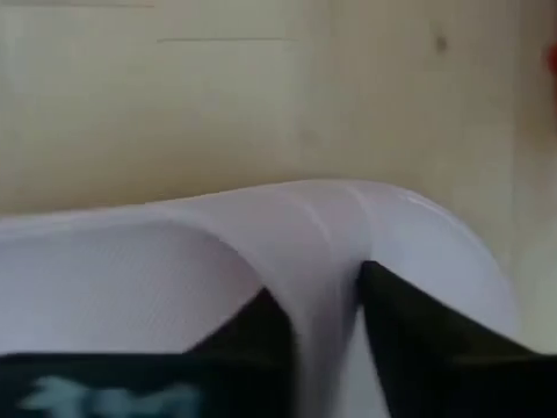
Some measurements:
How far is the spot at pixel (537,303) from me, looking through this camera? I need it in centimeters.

16.8 cm

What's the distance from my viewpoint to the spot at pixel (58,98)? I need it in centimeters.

12.2 cm

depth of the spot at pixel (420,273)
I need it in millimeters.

129 mm

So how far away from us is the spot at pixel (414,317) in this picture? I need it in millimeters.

69 mm

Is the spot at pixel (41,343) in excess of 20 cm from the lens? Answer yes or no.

No

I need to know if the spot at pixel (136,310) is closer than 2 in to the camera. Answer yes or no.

No

